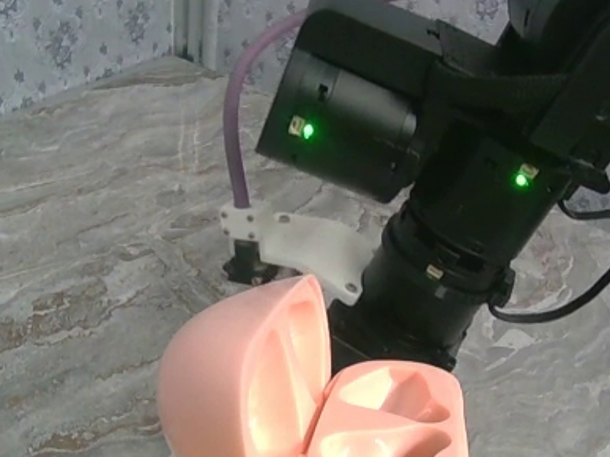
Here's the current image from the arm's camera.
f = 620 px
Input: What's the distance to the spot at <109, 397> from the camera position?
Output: 371 mm
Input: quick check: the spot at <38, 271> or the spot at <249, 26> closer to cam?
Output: the spot at <38, 271>
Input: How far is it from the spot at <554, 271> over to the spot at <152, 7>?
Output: 560 mm
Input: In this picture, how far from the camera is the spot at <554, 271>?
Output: 549 mm
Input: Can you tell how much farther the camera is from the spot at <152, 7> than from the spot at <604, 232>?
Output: 162 mm
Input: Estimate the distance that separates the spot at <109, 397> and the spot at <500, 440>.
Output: 247 mm
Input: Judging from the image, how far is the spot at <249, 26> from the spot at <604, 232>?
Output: 499 mm
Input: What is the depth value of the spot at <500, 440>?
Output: 384 mm
